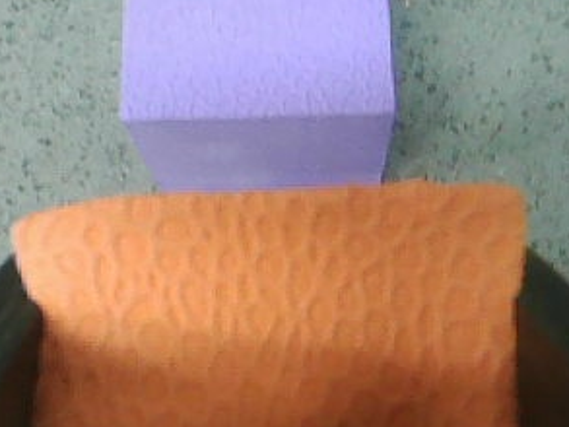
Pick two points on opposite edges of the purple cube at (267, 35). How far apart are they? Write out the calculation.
Physical size ≈ 6.0 cm
Endpoints: (124, 41), (390, 30)
Size in pixels = √((390 − 124)² + (41 − 30)²) = 266 px
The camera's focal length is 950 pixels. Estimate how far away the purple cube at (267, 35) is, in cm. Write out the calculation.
Distance = focal length × physical size ÷ size in pixels = 950 × 6.0 ÷ 266 = 21.4 cm
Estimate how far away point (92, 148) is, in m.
0.27
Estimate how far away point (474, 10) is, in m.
0.28
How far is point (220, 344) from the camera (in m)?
0.10
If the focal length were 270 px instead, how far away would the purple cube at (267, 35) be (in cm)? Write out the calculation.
Distance = focal length × physical size ÷ size in pixels = 270 × 6.0 ÷ 266 = 6.1 cm
